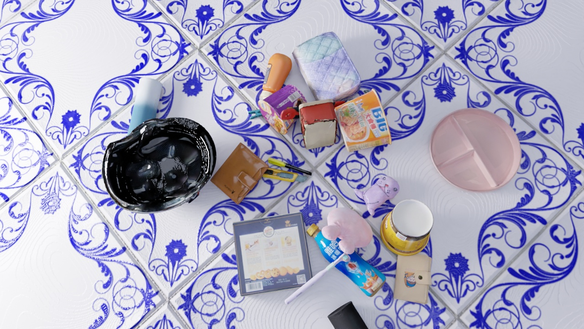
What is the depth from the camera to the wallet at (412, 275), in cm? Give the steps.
Opposite edges: (418, 253), (418, 303)
Actual span across the view ≈ 12.0 cm
Apparent span = 303 - 253 = 50 px
Focal length ≈ 420 px
Depth = focal length × actual span / apparent span = 420 × 12.0 / 50 = 100.8 cm
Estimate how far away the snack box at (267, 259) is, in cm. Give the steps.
Opposite edges: (267, 217), (278, 290)
Actual span across the view ≈ 18.4 cm
Apparent span = √((278 - 267)² + (290 - 217)²) = 74 px
Depth = focal length × actual span / apparent span = 420 × 18.4 / 74 = 104.4 cm
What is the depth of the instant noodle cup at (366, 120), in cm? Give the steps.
Opposite edges: (372, 89), (389, 144)
Actual span across the view ≈ 14.7 cm
Apparent span = √((389 - 372)² + (144 - 89)²) = 58 px
Depth = focal length × actual span / apparent span = 420 × 14.7 / 58 = 106.4 cm
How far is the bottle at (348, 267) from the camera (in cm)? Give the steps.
Opposite edges: (309, 226), (379, 289)
Actual span across the view ≈ 22.9 cm
Apparent span = √((379 - 309)² + (289 - 226)²) = 94 px
Depth = focal length × actual span / apparent span = 420 × 22.9 / 94 = 102.3 cm
